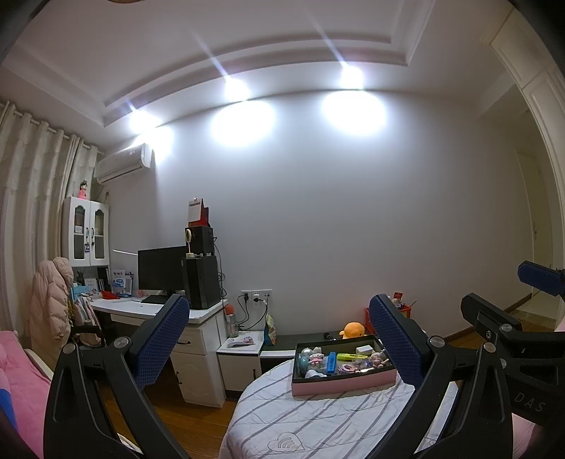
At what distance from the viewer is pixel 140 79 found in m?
1.29

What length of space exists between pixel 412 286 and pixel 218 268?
1619 mm

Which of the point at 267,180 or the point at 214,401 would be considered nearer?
the point at 214,401

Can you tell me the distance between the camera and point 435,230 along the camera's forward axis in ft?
5.01

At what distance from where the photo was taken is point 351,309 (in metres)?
1.56

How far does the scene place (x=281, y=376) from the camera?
549mm

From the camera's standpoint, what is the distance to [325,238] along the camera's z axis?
1634 mm

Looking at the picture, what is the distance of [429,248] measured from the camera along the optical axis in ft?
4.99

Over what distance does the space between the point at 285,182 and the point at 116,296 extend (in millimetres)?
1979

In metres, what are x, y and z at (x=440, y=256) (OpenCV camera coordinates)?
(1.420, 0.211, 1.501)

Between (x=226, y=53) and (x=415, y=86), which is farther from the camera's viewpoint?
(x=415, y=86)

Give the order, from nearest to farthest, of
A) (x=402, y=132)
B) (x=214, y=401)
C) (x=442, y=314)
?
(x=214, y=401) < (x=442, y=314) < (x=402, y=132)

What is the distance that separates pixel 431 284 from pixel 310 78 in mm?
2105

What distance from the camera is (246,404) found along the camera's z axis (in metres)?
0.41

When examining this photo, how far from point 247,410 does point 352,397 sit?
25.6 cm

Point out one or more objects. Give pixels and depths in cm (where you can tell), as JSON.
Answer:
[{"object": "pink tray", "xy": [344, 382], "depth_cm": 42.9}, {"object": "white box", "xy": [364, 350], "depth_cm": 59.2}, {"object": "round table", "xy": [318, 420]}, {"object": "blue bar", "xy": [331, 363], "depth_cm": 52.2}]

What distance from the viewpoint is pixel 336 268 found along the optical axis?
1.60m

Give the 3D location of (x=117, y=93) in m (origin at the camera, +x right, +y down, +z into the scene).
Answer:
(-1.543, -1.343, 1.333)
